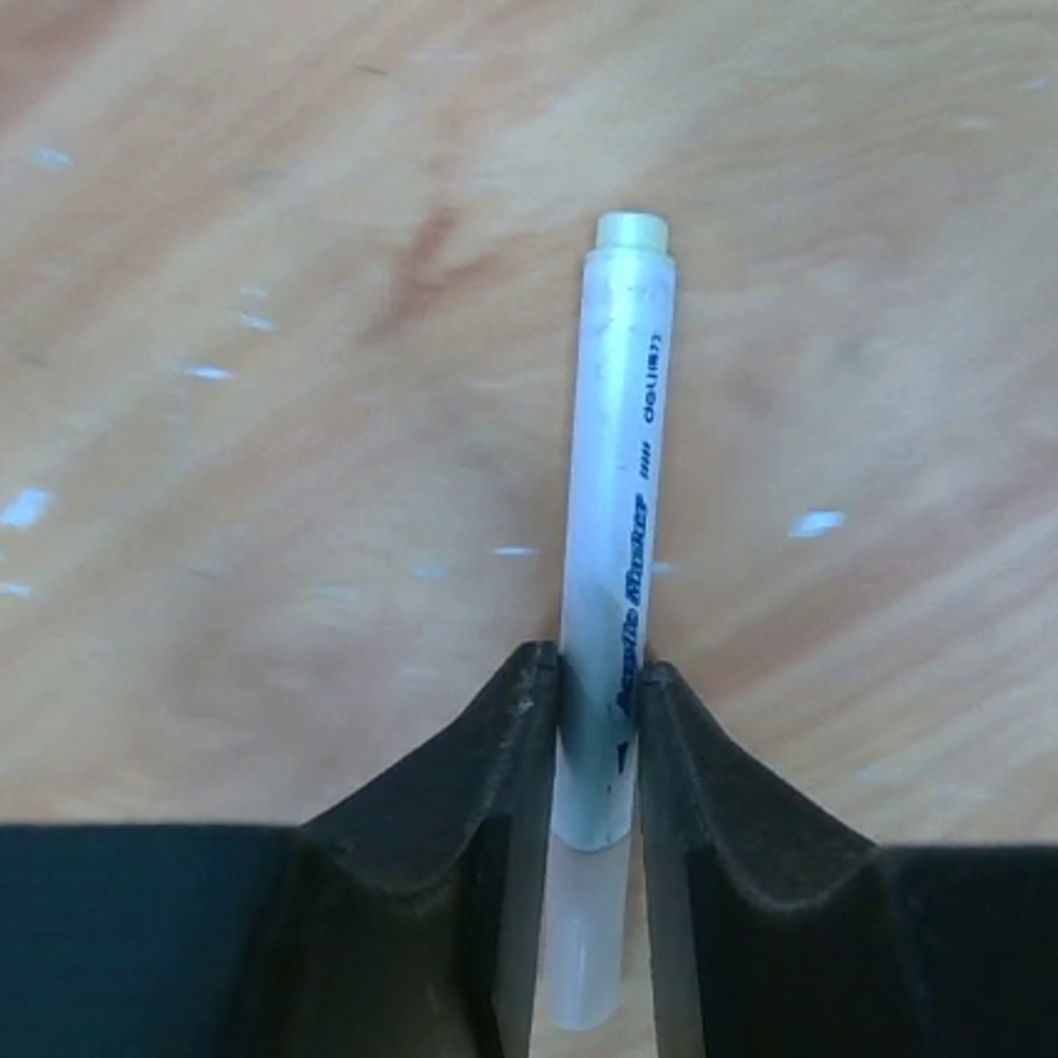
I'm curious how long the marker near <629, 274> is. Don't use digits.
Answer: thirteen centimetres
How far away does the marker near <629, 274> sit from the point where this was shot? Don't use digits.
Answer: fourteen centimetres
